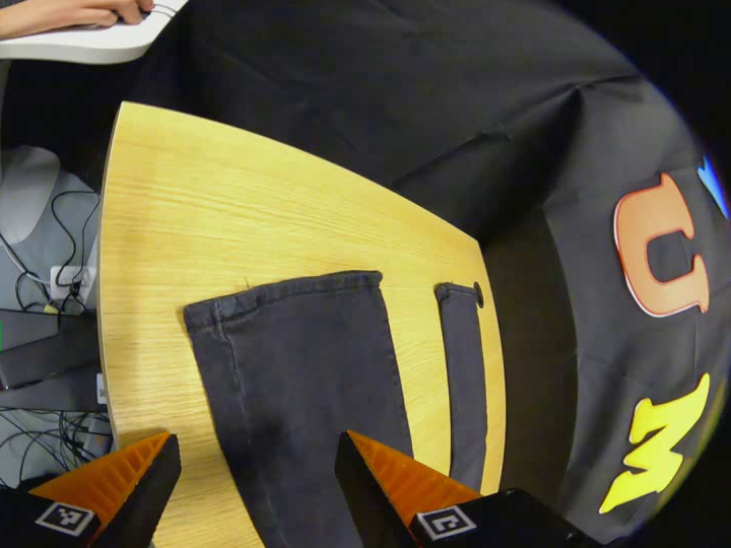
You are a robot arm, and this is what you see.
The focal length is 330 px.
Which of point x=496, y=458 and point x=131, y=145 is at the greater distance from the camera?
point x=496, y=458
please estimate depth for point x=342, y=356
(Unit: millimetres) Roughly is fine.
232
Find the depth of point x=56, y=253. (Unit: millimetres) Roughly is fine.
480
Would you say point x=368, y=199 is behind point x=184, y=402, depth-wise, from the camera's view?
yes
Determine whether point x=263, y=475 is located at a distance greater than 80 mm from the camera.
yes
